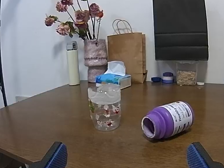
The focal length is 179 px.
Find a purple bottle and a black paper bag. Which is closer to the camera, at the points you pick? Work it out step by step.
Purple bottle: at (168, 119), depth ≈ 31.9 cm
Black paper bag: at (180, 24), depth ≈ 74.9 cm
Comparison: 31.9 < 74.9
Closer: purple bottle
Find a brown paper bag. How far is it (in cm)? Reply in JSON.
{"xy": [127, 56], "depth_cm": 93.5}
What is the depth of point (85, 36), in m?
0.934
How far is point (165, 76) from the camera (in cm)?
91.6
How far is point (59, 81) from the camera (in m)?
1.204
